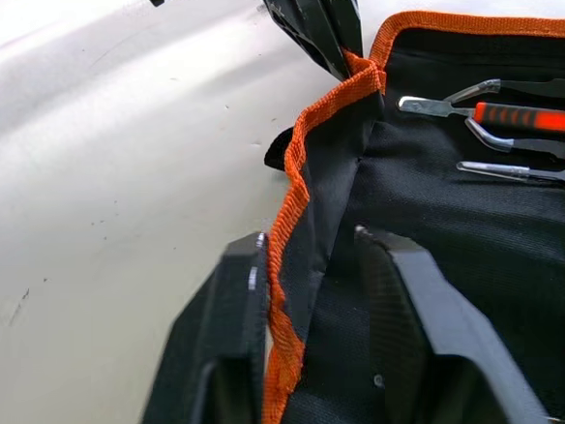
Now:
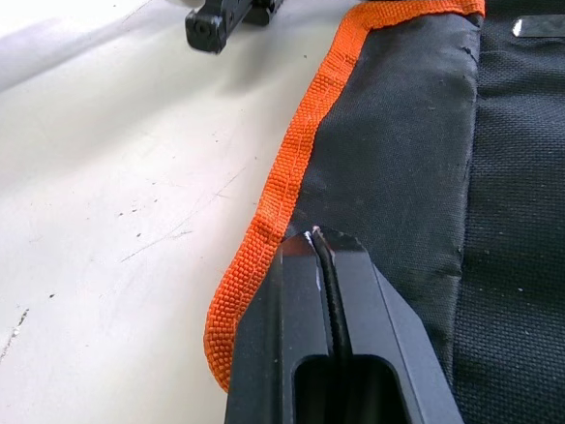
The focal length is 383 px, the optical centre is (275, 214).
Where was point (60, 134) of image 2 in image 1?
[51, 180]
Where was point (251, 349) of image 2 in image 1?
on the gripper
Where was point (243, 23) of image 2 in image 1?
hidden
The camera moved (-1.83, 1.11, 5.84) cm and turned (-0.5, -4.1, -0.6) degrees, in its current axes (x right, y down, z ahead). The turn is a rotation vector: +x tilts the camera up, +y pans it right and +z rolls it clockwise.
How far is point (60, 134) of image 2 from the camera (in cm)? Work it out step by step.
In image 1: (51, 180)
Lens distortion: small
With the camera's turn undone = (51, 180) rotated by (0.5, 4.1, 0.6) degrees = (87, 176)
Parallax in y = 176 - 134 = 42 px
Pixels from centre = 176 - 214 = -38 px
Depth = (focal length × move down - pixels from centre × move ahead) / parallax = (383 × 1.11 - (-38) × 5.84) / 42 = (425.13 - (-221.92)) / 42 = 647.05 / 42 = 15.4 cm
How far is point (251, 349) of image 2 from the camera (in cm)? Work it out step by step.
In image 1: it moves with the camera, so can't triangulate
Depth ≈ 6.1 cm
